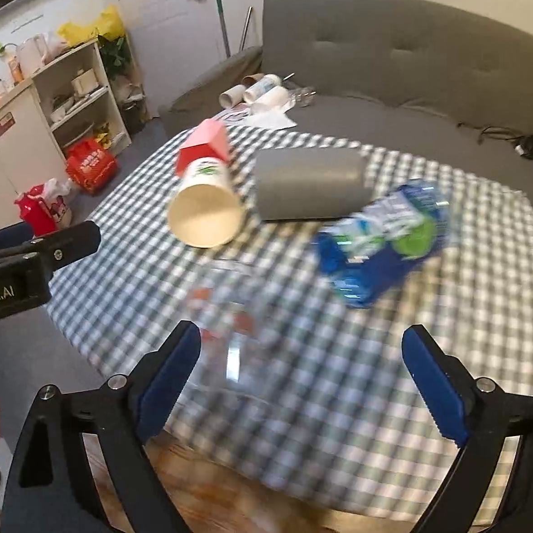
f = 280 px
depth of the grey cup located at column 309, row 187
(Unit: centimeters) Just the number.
23.9

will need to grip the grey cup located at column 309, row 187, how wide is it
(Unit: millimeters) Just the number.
69

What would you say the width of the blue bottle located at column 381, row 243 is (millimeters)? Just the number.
58

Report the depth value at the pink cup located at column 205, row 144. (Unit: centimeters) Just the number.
28.6

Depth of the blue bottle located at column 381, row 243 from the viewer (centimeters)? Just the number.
17.9

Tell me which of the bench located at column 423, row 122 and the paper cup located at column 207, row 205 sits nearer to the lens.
paper cup

